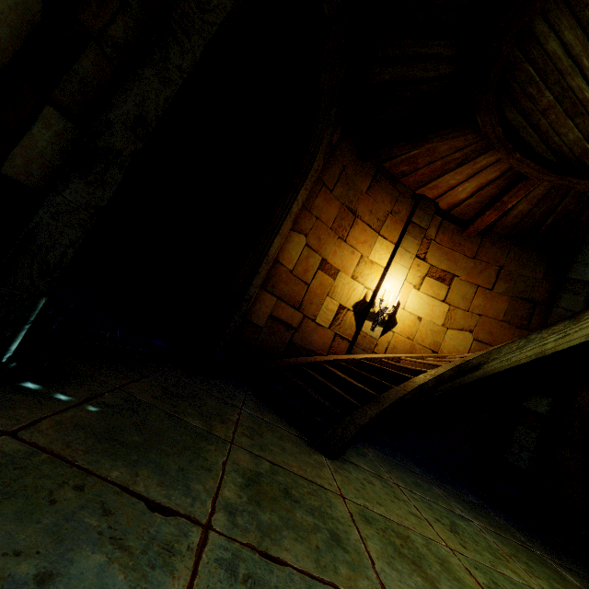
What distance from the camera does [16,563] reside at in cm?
97

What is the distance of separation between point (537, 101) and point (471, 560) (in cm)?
549

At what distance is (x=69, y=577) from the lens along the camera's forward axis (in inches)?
39.8

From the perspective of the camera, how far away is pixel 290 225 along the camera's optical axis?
545cm

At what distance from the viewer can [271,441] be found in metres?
3.15

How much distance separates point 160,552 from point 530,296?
8089 mm

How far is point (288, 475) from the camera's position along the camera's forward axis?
2572 mm

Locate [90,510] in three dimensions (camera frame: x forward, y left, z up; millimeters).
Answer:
(1300, 900, -953)

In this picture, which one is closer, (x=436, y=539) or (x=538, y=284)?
(x=436, y=539)

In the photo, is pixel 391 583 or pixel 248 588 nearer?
pixel 248 588

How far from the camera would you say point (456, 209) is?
7.20 meters

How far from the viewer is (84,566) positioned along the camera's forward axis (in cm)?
107

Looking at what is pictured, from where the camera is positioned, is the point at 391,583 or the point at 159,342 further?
the point at 159,342

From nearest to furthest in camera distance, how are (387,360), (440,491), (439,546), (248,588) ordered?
(248,588), (439,546), (440,491), (387,360)

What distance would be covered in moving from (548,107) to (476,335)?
4529 mm

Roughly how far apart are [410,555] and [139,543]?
6.81 feet

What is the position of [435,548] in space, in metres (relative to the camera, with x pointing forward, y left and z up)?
(2.57, -1.23, -2.22)

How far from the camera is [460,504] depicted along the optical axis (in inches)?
173

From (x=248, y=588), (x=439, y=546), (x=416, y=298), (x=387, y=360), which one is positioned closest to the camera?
(x=248, y=588)

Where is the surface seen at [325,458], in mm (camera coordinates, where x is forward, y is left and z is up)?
(3455, -362, -1927)

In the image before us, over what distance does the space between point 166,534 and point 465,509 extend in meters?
4.67

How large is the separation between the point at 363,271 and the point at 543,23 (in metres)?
4.53

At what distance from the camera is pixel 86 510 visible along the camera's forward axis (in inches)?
50.7
